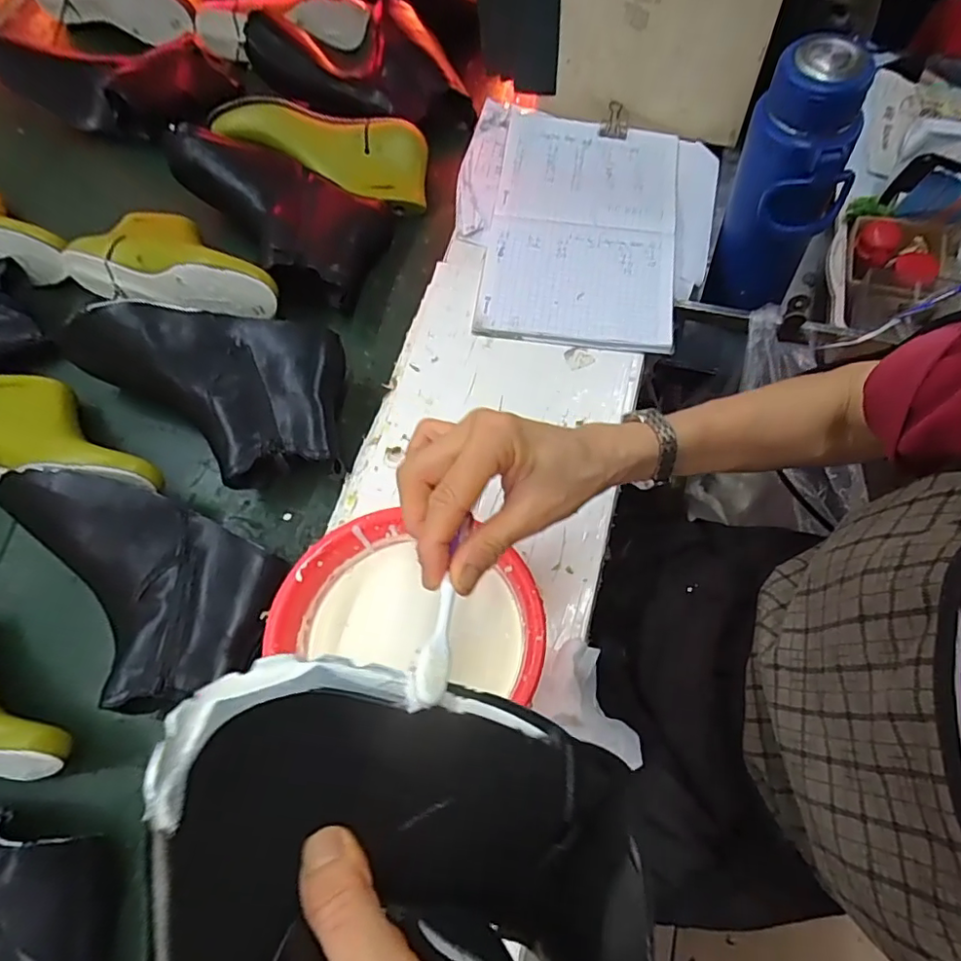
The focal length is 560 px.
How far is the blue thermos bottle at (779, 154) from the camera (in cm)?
57.2
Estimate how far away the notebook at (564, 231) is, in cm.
62.5
